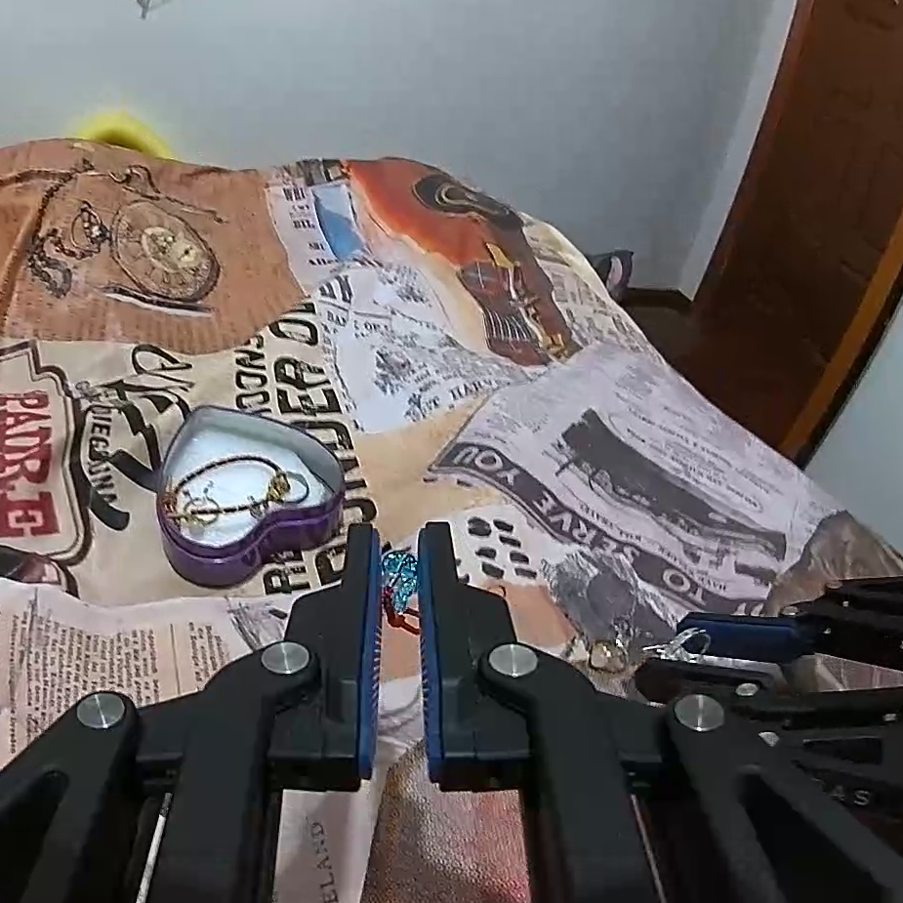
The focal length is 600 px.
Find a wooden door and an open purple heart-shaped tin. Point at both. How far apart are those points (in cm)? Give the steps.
Wooden door: at (869, 103), depth ~ 130.5 cm
Open purple heart-shaped tin: at (251, 506), depth ~ 28.8 cm
Offset in the image plane ~ 182.7 cm
Depth offset = 130.5 - 28.8 = 101.7 cm
Distance = sqrt(offset in the image plane**2 + depth offset**2) = sqrt(182.7**2 + 101.7**2) = 209.1 cm
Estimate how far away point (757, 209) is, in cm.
183.0
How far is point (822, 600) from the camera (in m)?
0.188
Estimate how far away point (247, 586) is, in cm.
28.4
